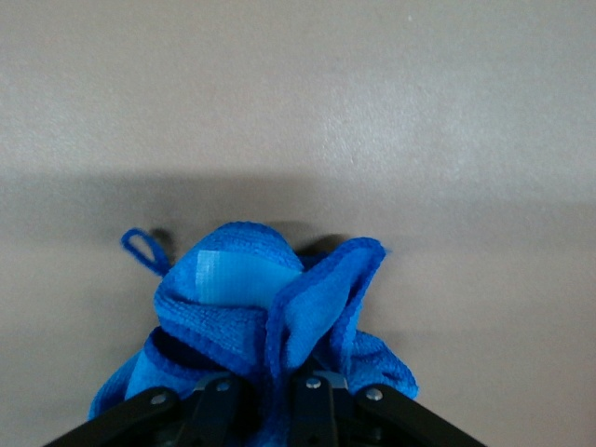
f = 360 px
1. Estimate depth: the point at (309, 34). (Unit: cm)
14.1 cm
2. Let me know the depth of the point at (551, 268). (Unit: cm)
15.8 cm
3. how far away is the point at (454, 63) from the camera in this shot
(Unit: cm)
14.3 cm
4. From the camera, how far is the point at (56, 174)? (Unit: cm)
14.8 cm
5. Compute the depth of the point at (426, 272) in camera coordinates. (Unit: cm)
15.7 cm
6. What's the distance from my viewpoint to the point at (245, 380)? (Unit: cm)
12.3 cm
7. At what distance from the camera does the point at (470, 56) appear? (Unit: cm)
14.3 cm
